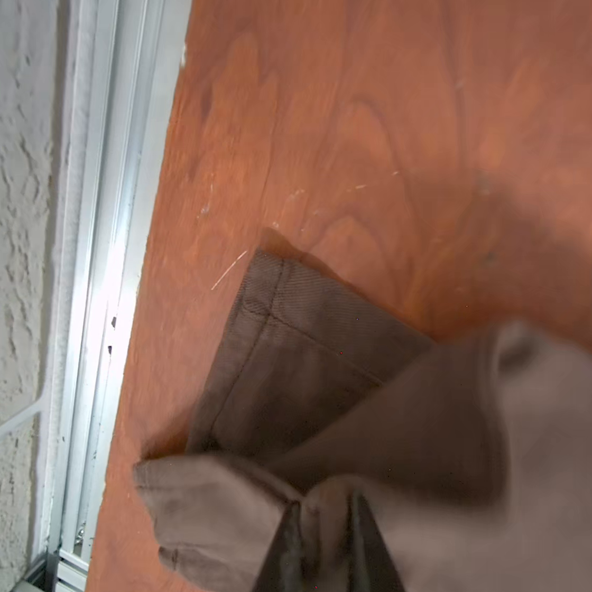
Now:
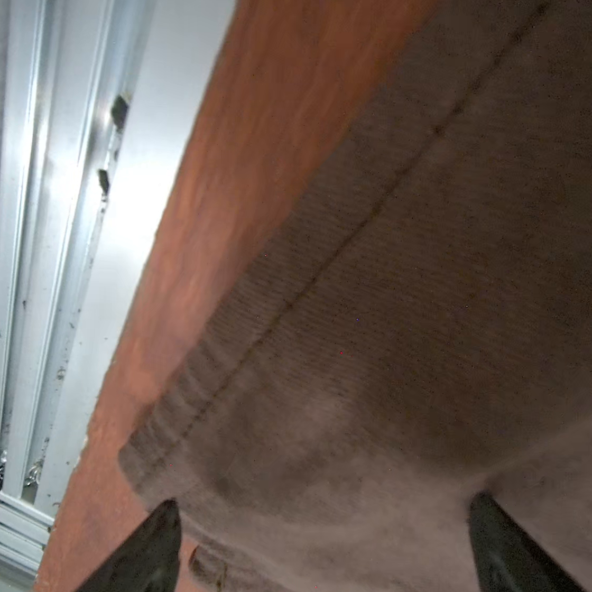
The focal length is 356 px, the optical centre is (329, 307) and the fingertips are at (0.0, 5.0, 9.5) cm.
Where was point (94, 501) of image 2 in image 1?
[111, 529]
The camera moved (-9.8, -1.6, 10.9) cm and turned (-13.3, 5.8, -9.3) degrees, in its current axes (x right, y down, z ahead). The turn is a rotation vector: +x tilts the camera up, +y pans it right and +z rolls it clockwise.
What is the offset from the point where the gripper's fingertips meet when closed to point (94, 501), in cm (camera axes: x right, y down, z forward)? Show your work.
Same point in image 1: (111, 529)
Lens distortion: small, but non-square pixels can throw off triangulation
Estimated depth ≈ 14.9 cm
Right of the camera ≈ -9.9 cm
Down from the camera ≈ 7.6 cm
Offset = (right, down, depth) − fingertips = (-9.9, 7.6, 14.9) − (0.0, 5.0, 9.5) = (-9.9, 2.6, 5.4) cm
If I closed now, would that point be between the fingertips? no
